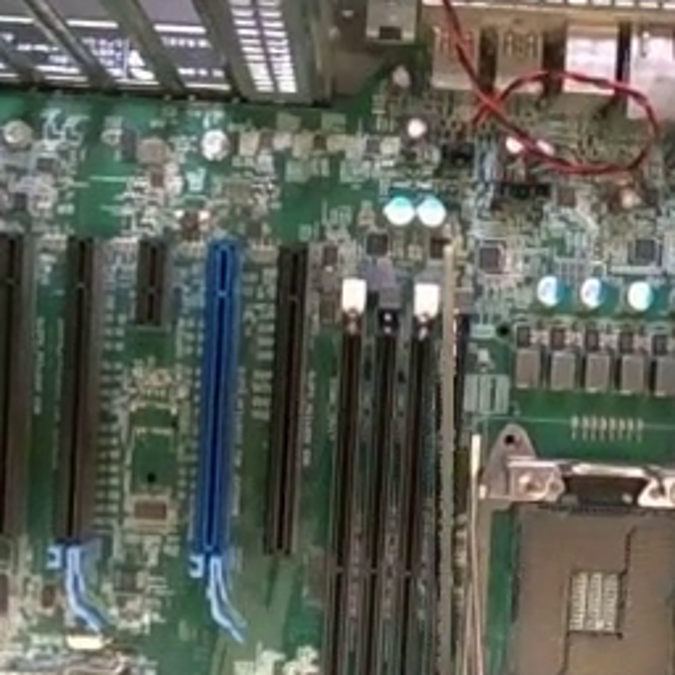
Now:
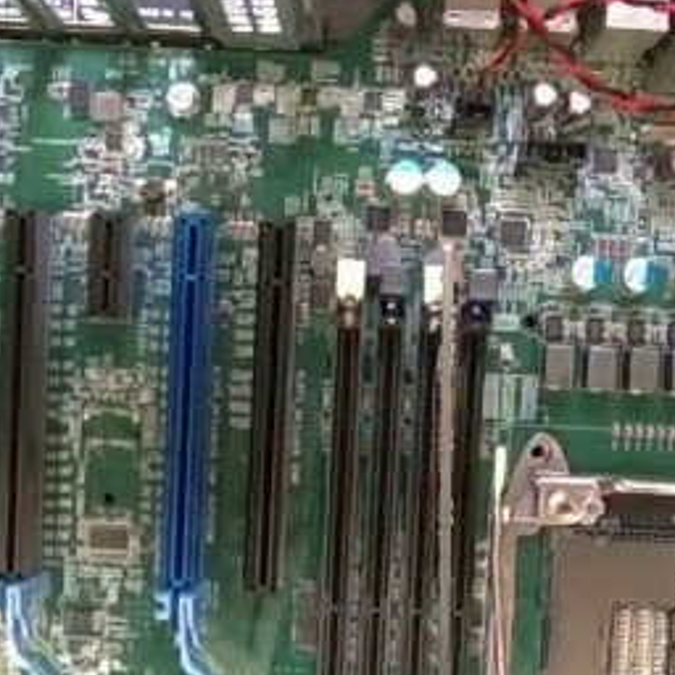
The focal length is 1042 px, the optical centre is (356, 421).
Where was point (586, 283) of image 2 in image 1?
[549, 299]
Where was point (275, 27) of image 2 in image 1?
[292, 86]
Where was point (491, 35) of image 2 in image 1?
[471, 94]
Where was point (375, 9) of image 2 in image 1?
[375, 69]
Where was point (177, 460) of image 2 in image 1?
[209, 445]
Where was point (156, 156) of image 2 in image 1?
[192, 192]
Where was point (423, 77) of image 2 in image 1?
[414, 129]
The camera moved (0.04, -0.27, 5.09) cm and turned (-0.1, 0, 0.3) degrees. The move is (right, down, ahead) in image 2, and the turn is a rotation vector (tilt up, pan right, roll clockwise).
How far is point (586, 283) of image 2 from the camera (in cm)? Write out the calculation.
Match in image 1: (549, 299)
Lens distortion: small
With the camera's turn undone = (549, 299) rotated by (0.1, 0, -0.3) degrees = (548, 296)
Parallax in x = 548 - 586 = -38 px
Pixels from centre = 548 - 356 = 192 px
Depth = (focal length * move right - pixels from centre * move ahead) / parallax = (1042 * 0.04 - 192 * 5.09) / (-38) = (41.68 - 977.28) / (-38) = -935.6 / (-38) = 24.6 cm
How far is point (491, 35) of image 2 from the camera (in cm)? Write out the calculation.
Match in image 1: (471, 94)
Lens distortion: small
With the camera's turn undone = (471, 94) rotated by (0.1, 0, -0.3) degrees = (469, 91)
Parallax in y = 91 - 35 = 56 px
Pixels from centre = 91 - 421 = -330 px
Depth = (focal length * move down - pixels from centre * move ahead) / parallax = (1042 * (-0.27) - (-330) * 5.09) / 56 = (-281.34 - (-1679.7)) / 56 = 1398.36 / 56 = 25.0 cm
